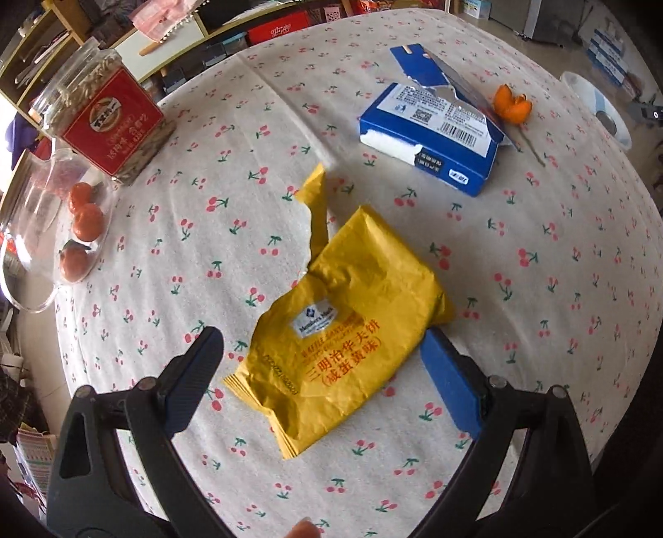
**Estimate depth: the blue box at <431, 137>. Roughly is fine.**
13 cm

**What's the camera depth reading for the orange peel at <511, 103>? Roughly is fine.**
14 cm

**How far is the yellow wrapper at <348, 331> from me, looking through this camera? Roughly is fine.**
11 cm

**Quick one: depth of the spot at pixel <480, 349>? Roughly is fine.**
11 cm

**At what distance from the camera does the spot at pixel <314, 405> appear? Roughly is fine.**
11 cm

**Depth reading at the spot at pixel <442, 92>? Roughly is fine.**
11 cm

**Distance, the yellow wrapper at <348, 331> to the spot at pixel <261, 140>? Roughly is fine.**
15 cm

